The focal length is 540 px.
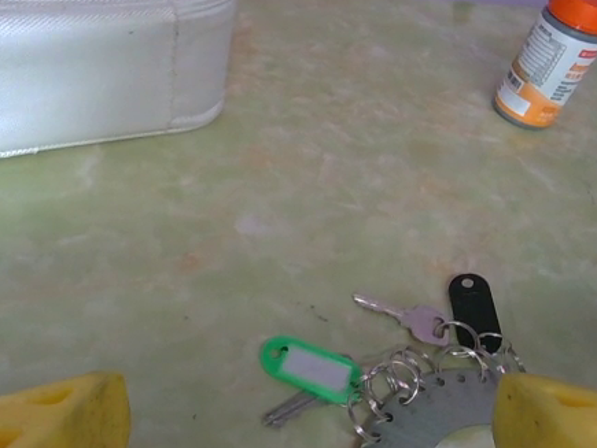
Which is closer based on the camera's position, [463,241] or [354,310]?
[354,310]

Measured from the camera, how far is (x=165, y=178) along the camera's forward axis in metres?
0.315

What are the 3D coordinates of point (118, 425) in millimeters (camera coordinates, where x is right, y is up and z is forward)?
(-30, -34, 92)

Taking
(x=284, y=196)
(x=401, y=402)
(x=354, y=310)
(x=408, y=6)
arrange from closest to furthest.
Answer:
(x=401, y=402) < (x=354, y=310) < (x=284, y=196) < (x=408, y=6)

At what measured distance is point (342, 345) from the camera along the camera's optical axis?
0.266 meters

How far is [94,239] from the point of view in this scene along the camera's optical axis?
0.277 meters

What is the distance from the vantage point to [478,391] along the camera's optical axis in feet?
0.871

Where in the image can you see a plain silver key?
[408, 317]

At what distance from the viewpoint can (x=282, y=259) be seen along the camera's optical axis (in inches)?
11.58

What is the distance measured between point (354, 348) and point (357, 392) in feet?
0.075

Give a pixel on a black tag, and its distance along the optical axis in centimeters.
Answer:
(472, 306), 29.6 centimeters

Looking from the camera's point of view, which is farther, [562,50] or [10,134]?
[562,50]

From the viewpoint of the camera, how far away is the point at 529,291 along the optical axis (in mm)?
317

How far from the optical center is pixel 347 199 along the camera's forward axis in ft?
1.107

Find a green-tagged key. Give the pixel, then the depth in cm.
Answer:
(308,367), 25.3 cm

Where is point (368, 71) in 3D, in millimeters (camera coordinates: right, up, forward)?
(59, 128, 447)

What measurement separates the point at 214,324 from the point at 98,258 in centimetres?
6.8

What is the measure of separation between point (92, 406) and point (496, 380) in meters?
0.236

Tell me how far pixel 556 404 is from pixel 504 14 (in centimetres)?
61.6

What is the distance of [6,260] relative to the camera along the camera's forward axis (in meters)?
0.257
